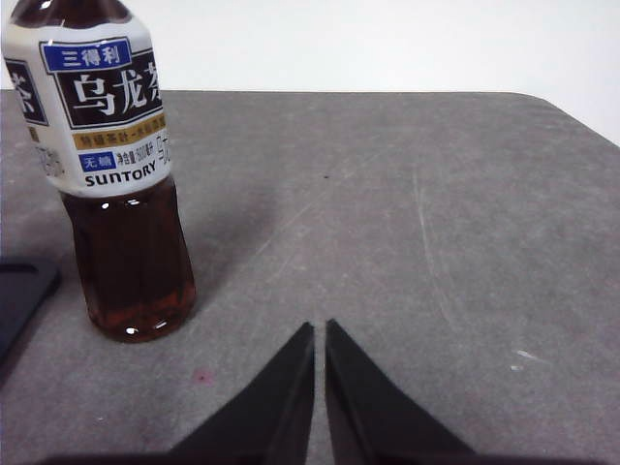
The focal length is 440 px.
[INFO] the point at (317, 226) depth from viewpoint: 37.4 cm
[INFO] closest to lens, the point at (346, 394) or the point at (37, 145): the point at (346, 394)
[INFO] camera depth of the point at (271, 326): 27.8 cm
